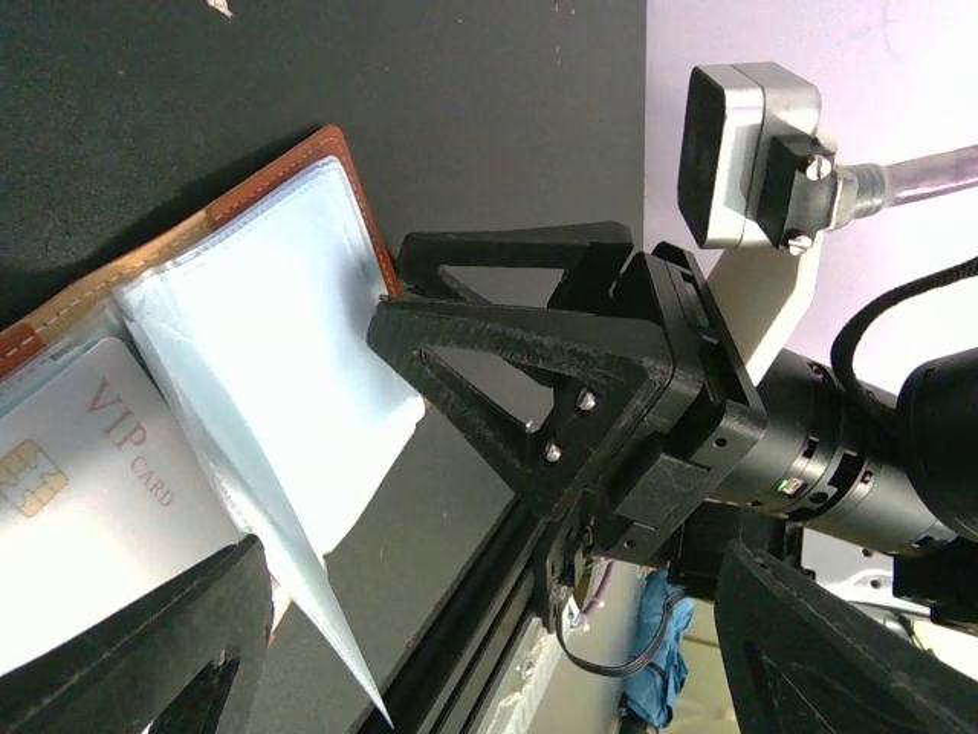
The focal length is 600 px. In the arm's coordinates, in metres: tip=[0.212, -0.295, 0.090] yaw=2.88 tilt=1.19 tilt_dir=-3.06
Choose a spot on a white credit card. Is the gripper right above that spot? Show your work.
White credit card: at (110, 508)
Where the gripper would land: (164, 508)
Error right in the image ≈ -0.011 m
Error up in the image ≈ 0.003 m
Image right, in the arm's axes = (cos(yaw), sin(yaw)) = (cos(2.88), sin(2.88)) = (-0.966, 0.259)
Image up, in the arm's axes = (-sin(yaw), cos(yaw)) = (-0.259, -0.966)
Move = error right * image right + error up * image up = -0.011 * (-0.966, 0.259) + 0.003 * (-0.259, -0.966) = (0.010, -0.006) m
Goal = tip + move = (0.212, -0.295) + (0.010, -0.006) = (0.222, -0.301) m
Length of the move = sqrt(0.010^2 + (-0.006)^2) = 0.012 m
Lined up (within 0.02 m)? 0.012 < 0.02, so yes
